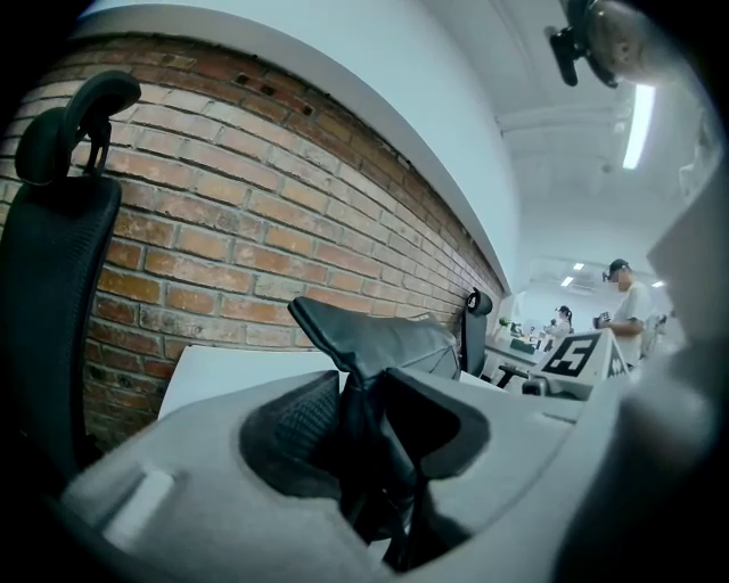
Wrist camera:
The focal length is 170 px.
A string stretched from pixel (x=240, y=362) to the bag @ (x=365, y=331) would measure 348mm.
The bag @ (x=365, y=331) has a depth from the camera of 113mm.
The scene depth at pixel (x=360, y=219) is 483mm.
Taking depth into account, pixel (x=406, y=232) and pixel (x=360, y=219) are 210mm apart.
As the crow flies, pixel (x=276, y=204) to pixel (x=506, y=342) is 2238mm.
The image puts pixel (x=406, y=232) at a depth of 611mm.
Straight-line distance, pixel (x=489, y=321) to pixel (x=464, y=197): 1854mm.
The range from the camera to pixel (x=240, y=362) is 304mm.
